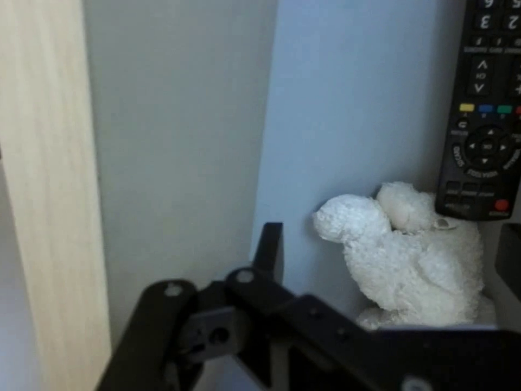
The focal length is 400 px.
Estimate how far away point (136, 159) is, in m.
0.131
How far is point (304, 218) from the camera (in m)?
0.306
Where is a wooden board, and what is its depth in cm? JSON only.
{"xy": [31, 29], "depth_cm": 9.2}
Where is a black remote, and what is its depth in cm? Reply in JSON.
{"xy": [509, 30], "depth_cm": 21.1}
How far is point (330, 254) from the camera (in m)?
0.313
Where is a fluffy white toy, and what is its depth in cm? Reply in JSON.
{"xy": [415, 264], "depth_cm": 24.3}
